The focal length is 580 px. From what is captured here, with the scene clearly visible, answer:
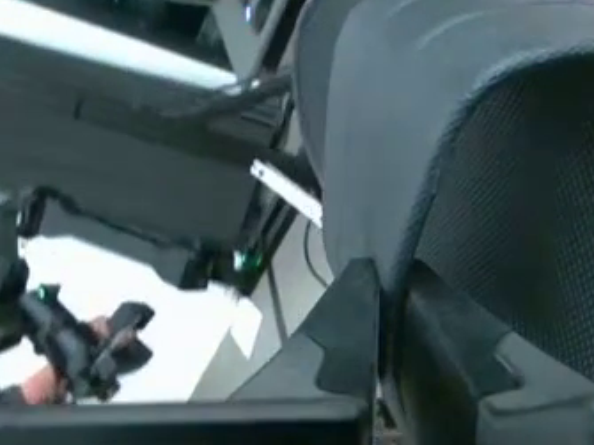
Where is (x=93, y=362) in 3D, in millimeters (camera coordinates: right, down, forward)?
(-243, 167, 717)

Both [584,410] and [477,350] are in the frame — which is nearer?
[584,410]

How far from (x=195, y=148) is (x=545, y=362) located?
80.1 cm

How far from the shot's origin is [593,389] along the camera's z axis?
6.0 centimetres

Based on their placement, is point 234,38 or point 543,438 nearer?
point 543,438

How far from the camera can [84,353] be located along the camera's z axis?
2.350ft

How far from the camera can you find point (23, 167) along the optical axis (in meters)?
3.169

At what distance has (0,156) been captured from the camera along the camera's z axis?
3.156m

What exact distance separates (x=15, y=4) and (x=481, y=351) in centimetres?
396.9

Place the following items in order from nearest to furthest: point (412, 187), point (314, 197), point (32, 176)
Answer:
point (412, 187)
point (314, 197)
point (32, 176)

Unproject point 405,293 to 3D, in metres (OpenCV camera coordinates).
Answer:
(0.017, 0.011, 0.091)

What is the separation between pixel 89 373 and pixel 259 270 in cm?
38.8

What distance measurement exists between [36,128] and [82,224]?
2.581 m

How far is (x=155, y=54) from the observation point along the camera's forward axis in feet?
12.019

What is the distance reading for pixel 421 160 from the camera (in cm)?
9.0

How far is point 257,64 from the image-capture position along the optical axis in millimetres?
1158

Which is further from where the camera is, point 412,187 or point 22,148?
point 22,148

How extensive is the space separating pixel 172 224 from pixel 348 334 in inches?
130.01

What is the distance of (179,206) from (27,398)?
2.672 m

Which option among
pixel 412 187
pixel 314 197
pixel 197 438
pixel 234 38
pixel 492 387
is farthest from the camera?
pixel 234 38

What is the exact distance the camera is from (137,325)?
75.6 cm

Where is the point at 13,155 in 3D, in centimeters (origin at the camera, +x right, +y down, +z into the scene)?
(-152.1, -36.8, 317.5)

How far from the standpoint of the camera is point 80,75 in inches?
135.77
